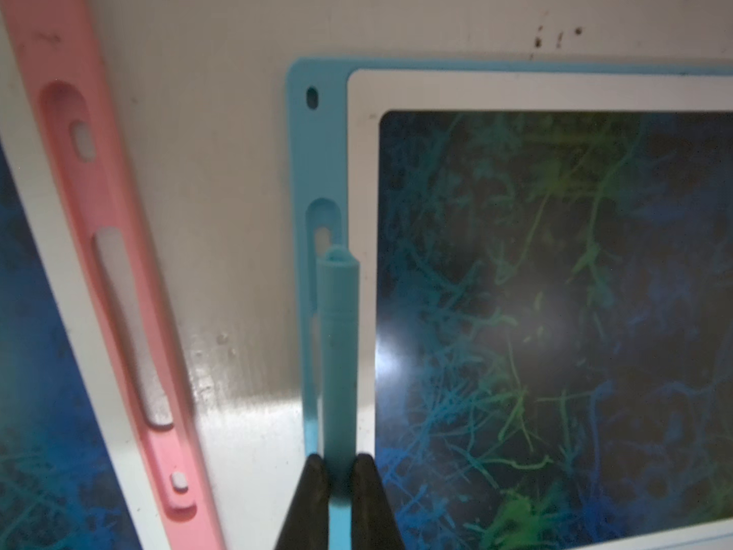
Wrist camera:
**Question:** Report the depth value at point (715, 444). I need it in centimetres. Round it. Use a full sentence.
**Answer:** From the lens, point (715, 444) is about 16cm away.

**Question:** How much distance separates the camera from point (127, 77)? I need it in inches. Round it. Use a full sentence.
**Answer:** In this image, the depth of point (127, 77) is roughly 3in.

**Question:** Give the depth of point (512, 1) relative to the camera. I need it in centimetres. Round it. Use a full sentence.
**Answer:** The z-distance from the camera to point (512, 1) is 9cm.

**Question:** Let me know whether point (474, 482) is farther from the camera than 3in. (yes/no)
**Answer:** Yes.

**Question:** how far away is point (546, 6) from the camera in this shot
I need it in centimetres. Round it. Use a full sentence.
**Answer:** Point (546, 6) appears at a camera distance of 10cm.

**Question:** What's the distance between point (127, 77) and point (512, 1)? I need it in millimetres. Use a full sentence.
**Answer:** Point (127, 77) and point (512, 1) are 98mm apart.

